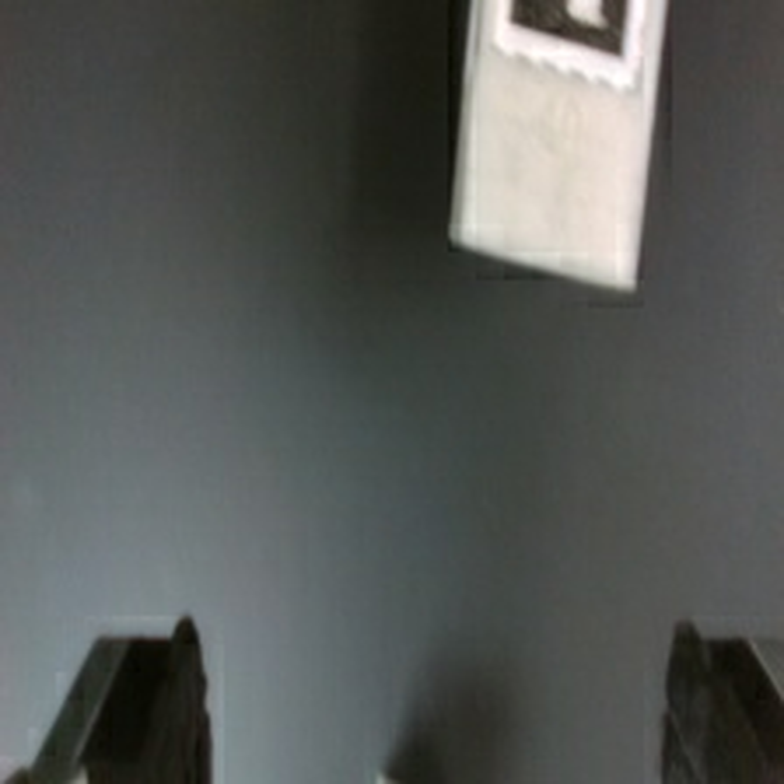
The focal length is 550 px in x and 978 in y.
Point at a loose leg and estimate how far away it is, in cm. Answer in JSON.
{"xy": [561, 148], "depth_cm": 9.8}
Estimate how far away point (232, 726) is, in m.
0.139
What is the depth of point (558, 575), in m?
0.134
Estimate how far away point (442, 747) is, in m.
0.138
